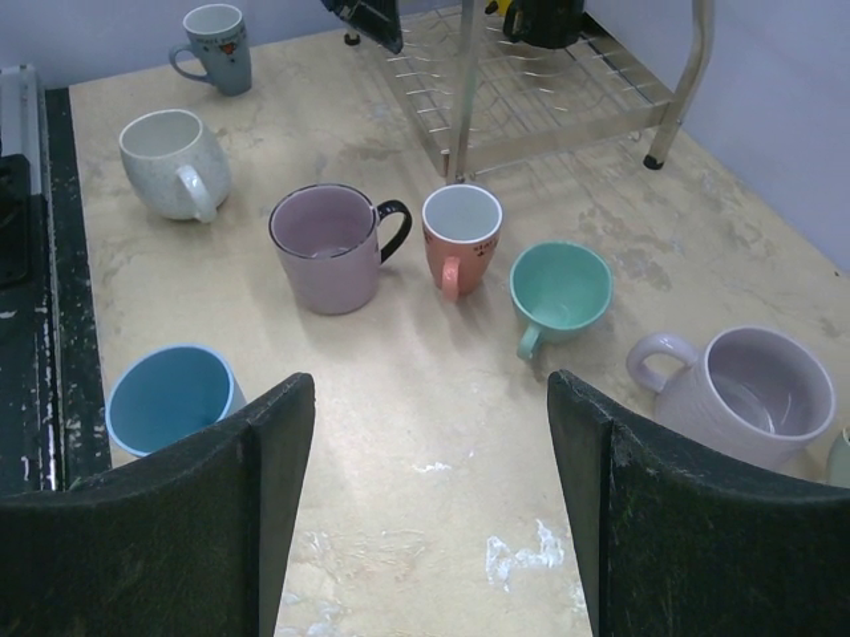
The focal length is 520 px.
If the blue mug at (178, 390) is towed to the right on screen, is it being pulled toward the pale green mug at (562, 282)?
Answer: yes
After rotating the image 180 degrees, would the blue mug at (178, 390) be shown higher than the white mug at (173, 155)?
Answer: yes
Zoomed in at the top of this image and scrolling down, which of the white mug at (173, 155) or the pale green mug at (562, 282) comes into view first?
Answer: the white mug
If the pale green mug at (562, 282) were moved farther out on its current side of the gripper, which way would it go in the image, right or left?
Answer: right
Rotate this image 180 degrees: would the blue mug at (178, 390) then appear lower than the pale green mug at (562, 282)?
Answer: no
